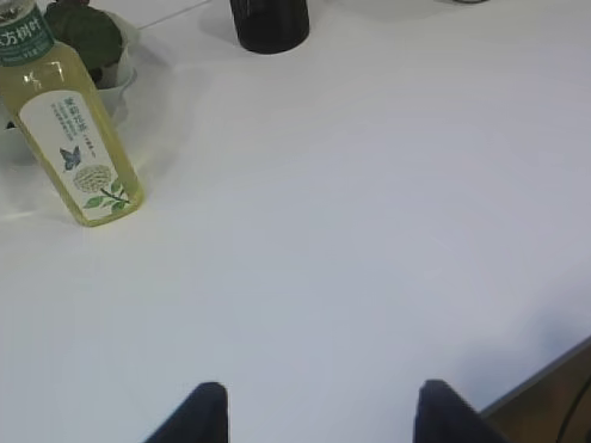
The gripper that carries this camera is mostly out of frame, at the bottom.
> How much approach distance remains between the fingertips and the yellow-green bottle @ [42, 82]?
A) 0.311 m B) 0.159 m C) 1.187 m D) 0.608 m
A)
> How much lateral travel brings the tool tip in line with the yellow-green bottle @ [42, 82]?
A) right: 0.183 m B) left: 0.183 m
B)
